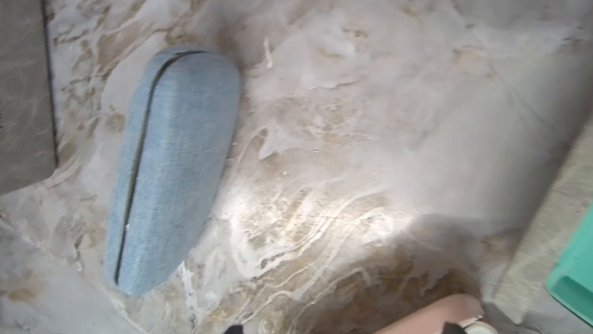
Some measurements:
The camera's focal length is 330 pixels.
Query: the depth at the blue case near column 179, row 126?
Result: 17.0 centimetres.
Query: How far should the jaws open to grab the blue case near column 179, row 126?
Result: 5.8 centimetres.
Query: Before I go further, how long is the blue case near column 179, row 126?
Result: 15.0 centimetres.
